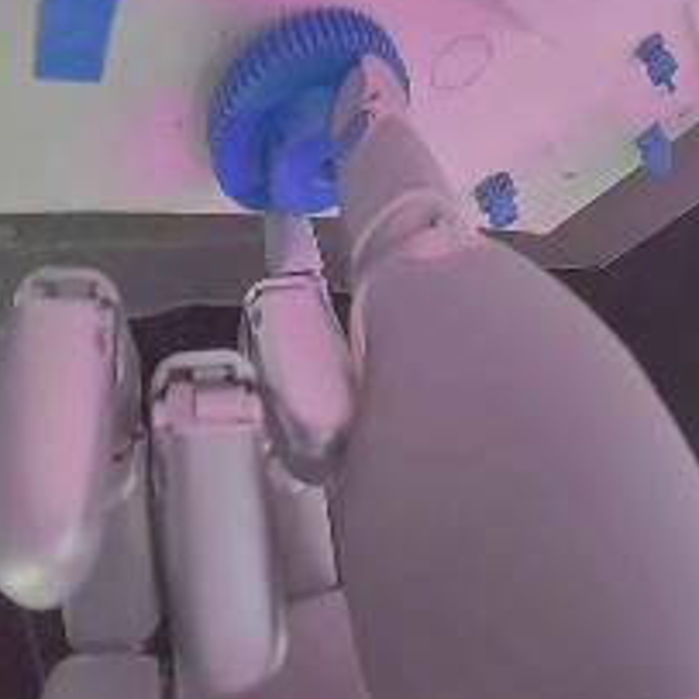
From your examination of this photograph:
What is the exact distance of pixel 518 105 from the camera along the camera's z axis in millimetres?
177

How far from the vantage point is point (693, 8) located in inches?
5.36

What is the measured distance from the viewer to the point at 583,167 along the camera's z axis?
10.41 inches

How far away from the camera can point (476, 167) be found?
0.708 feet

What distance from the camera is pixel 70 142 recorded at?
0.11 m

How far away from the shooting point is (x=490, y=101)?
0.17 metres

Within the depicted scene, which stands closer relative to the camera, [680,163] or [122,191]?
[122,191]

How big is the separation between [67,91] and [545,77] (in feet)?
0.56

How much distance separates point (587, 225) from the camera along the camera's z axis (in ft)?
1.33

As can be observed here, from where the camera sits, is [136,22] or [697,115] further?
[697,115]

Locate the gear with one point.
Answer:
(311, 101)

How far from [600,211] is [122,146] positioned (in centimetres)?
40.1

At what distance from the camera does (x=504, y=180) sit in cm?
22.5

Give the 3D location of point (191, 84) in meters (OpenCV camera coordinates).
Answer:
(-0.043, -0.055, 0.111)

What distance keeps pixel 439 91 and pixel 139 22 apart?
103 millimetres

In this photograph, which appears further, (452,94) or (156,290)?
(156,290)

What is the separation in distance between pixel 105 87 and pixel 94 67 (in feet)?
0.13

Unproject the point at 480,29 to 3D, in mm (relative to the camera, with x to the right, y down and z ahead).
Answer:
(40, -82, 129)
